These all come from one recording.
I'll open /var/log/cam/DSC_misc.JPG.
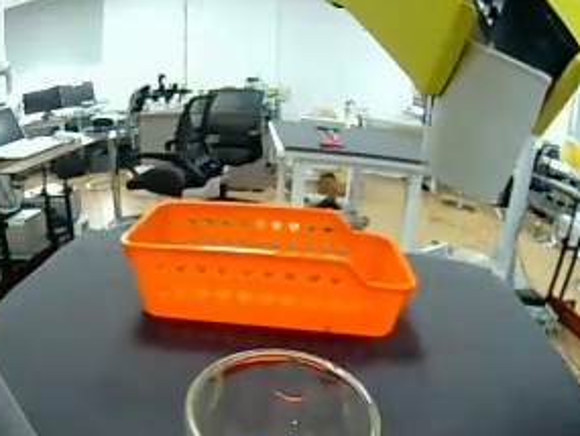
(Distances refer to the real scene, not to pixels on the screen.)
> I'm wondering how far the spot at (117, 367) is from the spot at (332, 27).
Roughly 5.16 metres in a straight line.
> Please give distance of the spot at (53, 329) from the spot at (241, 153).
Somewhere around 2.78 metres.
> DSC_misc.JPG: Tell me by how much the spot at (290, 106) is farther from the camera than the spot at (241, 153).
2.00 metres behind.
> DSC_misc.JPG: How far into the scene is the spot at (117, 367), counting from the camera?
The spot at (117, 367) sits about 0.34 metres away.
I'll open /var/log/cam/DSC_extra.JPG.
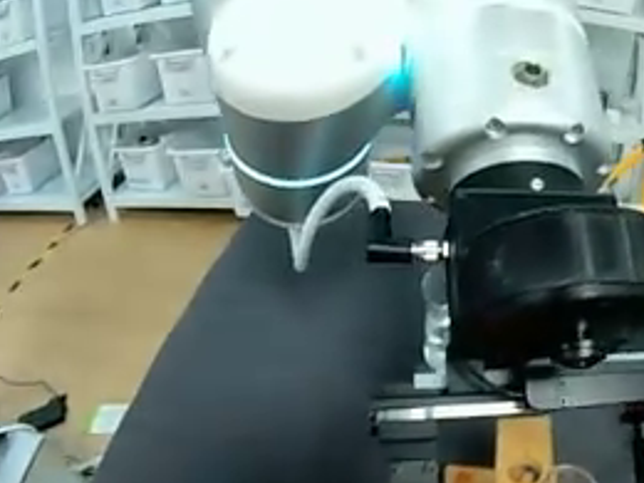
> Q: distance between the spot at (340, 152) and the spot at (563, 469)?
They're about 0.29 metres apart.
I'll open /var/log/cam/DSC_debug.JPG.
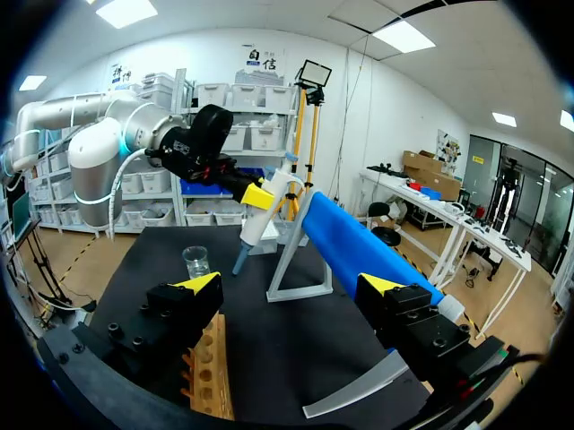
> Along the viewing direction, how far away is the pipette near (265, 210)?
Maybe 0.26 metres.
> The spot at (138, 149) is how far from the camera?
Around 0.21 metres.
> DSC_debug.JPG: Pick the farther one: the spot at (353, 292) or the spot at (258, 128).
My answer is the spot at (258, 128).
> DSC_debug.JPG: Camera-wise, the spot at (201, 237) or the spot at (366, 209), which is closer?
The spot at (201, 237) is closer.
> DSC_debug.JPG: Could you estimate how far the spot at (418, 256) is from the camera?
The depth is 1.92 metres.
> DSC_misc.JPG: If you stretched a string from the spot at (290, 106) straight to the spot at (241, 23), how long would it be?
~1.19 metres
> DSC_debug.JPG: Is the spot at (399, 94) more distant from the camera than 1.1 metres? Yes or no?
Yes
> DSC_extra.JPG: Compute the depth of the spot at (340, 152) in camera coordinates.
It's 0.30 metres away.
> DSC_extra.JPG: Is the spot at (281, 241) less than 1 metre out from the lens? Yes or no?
Yes
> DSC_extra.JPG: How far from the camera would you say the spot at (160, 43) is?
Its depth is about 2.47 metres.
